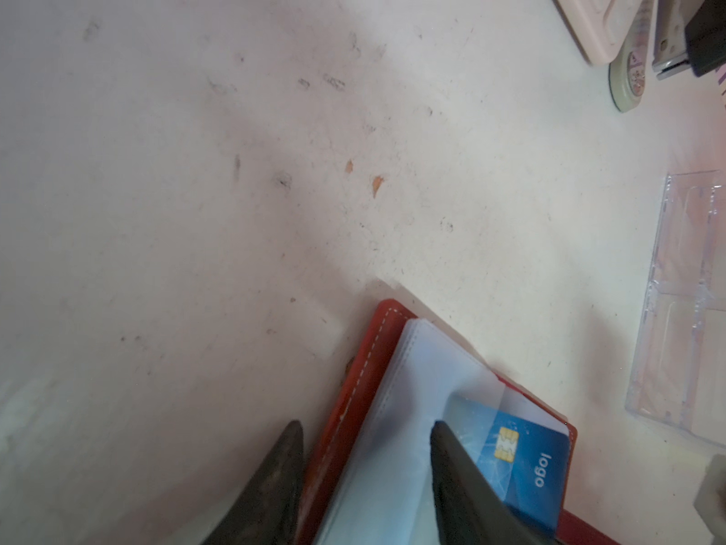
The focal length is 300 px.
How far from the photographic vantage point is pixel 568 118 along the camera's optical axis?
0.591 ft

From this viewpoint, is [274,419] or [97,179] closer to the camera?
[97,179]

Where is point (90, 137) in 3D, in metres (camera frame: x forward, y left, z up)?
(0.072, 0.064, 0.030)

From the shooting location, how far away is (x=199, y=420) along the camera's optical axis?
86mm

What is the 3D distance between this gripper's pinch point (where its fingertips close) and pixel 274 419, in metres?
0.029

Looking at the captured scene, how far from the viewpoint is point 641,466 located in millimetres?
239

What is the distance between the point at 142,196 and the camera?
0.078 m

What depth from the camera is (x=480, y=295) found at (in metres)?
0.140

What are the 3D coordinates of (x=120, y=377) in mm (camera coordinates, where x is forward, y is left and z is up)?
(77, 60, -24)

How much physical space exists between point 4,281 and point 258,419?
0.218 feet

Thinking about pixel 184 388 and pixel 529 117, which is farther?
pixel 529 117

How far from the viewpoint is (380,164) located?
0.370 feet

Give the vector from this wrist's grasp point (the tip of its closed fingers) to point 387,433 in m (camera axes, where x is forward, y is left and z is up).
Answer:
(0.007, -0.007, -0.001)

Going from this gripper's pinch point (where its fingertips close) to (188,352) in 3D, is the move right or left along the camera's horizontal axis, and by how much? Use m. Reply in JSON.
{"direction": "left", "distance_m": 0.049}

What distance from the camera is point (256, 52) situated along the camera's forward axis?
9.1 centimetres

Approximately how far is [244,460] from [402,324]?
6.4 cm

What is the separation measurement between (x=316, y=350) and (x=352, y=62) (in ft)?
0.310

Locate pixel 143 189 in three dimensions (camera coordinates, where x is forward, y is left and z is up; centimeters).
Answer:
(7.8, 5.6, 2.0)

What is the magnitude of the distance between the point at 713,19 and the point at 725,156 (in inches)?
12.58

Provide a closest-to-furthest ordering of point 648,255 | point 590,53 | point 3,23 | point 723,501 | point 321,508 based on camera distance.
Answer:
1. point 3,23
2. point 321,508
3. point 723,501
4. point 590,53
5. point 648,255

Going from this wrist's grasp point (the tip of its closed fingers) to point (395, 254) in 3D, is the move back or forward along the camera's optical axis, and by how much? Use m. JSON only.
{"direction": "forward", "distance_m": 0.021}

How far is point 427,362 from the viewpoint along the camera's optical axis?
0.358ft

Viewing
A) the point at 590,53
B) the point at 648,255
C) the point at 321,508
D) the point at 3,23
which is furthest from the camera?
the point at 648,255

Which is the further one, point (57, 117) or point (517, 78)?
point (517, 78)

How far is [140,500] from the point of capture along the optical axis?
0.079 metres

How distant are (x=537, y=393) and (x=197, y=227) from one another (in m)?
0.175

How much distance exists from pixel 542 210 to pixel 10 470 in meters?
0.214
